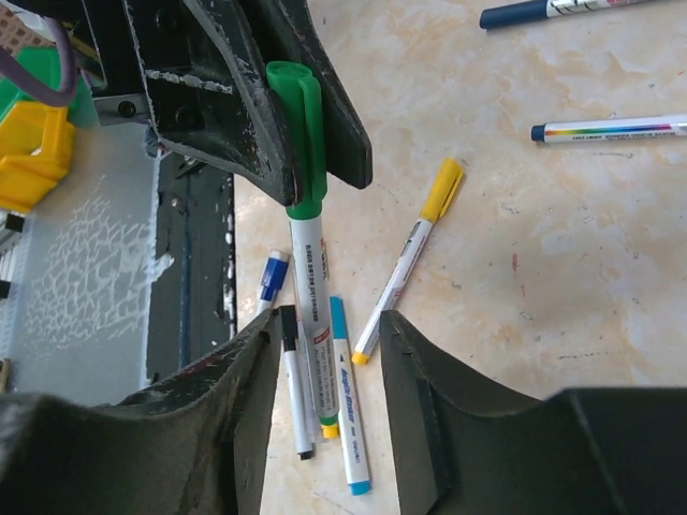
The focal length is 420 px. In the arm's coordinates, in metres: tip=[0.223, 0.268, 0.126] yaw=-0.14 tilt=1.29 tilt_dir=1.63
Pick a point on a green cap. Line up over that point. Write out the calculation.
Green cap: pixel (292, 81)
Going straight down, the gripper lands at: (332, 318)
Gap right in the picture ~ 0.028 m (measured parallel to the ground, though from here the point appears left of the landing spot)
Gap up in the picture ~ 0.044 m
Picture right, in the arm's axes = (cos(yaw), sin(yaw)) = (cos(-0.14), sin(-0.14)) = (0.990, -0.140)
Picture up, in the arm's axes = (-sin(yaw), cos(yaw)) = (0.140, 0.990)
Move = gap right * picture right + gap up * picture up = 0.028 * (0.990, -0.140) + 0.044 * (0.140, 0.990) = (0.034, 0.040) m
Target = tip + move = (0.223, 0.268) + (0.034, 0.040) = (0.257, 0.308) m
Distance to move = sqrt(0.034**2 + 0.040**2) = 0.052 m
Lined up before the move (within 0.02 m)? 0.052 >= 0.02, so no
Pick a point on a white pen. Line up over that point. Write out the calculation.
White pen: pixel (349, 413)
Going straight down, the gripper lands at: (332, 318)
Gap right in the picture ~ -0.063 m (measured parallel to the ground, though from here the point appears right of the landing spot)
Gap up in the picture ~ -0.031 m
Picture right, in the arm's axes = (cos(yaw), sin(yaw)) = (cos(-0.14), sin(-0.14)) = (0.990, -0.140)
Picture up, in the arm's axes = (-sin(yaw), cos(yaw)) = (0.140, 0.990)
Move = gap right * picture right + gap up * picture up = -0.063 * (0.990, -0.140) + (-0.031) * (0.140, 0.990) = (-0.067, -0.022) m
Target = tip + move = (0.223, 0.268) + (-0.067, -0.022) = (0.156, 0.246) m
Distance to move = sqrt((-0.067)**2 + (-0.022)**2) = 0.071 m
Lined up before the move (within 0.02 m)? 0.071 >= 0.02, so no
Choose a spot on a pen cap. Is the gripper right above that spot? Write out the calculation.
Pen cap: pixel (449, 176)
Going straight down, the gripper lands at: (332, 318)
Gap right in the picture ~ 0.014 m
Gap up in the picture ~ 0.107 m
Picture right, in the arm's axes = (cos(yaw), sin(yaw)) = (cos(-0.14), sin(-0.14)) = (0.990, -0.140)
Picture up, in the arm's axes = (-sin(yaw), cos(yaw)) = (0.140, 0.990)
Move = gap right * picture right + gap up * picture up = 0.014 * (0.990, -0.140) + 0.107 * (0.140, 0.990) = (0.029, 0.104) m
Target = tip + move = (0.223, 0.268) + (0.029, 0.104) = (0.252, 0.372) m
Distance to move = sqrt(0.029**2 + 0.104**2) = 0.108 m
Lined up (within 0.02 m)? 0.108 >= 0.02, so no
